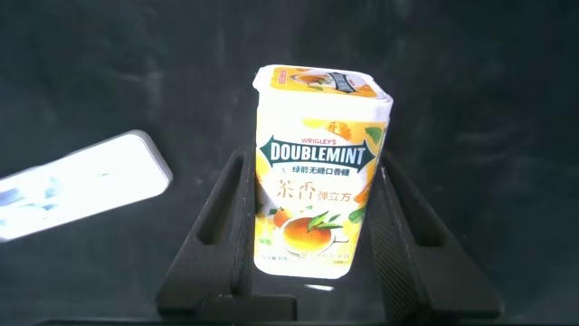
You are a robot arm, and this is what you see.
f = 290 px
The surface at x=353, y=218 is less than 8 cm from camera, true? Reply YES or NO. NO
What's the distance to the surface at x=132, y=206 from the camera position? 18.0 cm
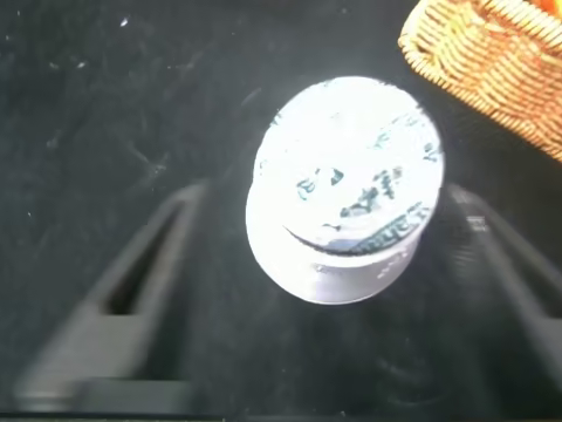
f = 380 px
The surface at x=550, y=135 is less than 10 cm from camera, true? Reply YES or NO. NO
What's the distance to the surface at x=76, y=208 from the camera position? 21.4 cm
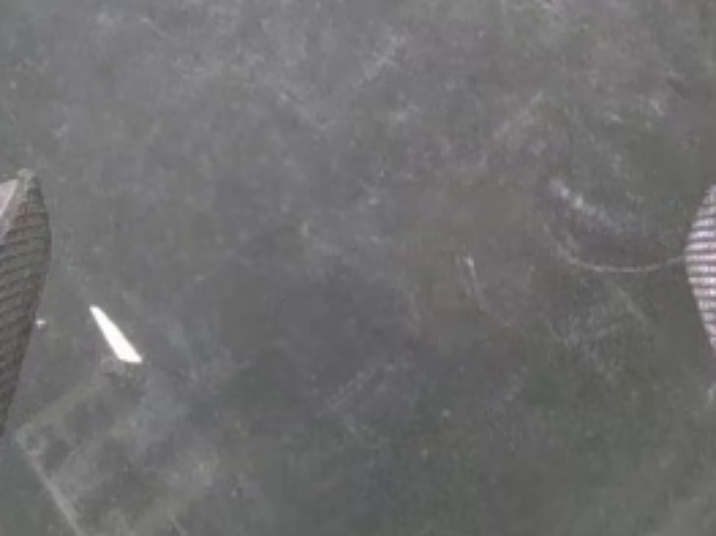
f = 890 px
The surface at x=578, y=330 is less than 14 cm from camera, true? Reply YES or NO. NO
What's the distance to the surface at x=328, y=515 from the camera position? 24.0 cm
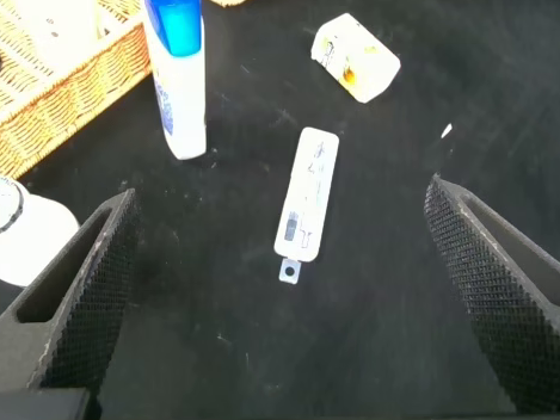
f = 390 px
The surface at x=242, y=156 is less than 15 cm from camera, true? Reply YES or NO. NO
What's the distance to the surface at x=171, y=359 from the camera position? 27.4 cm
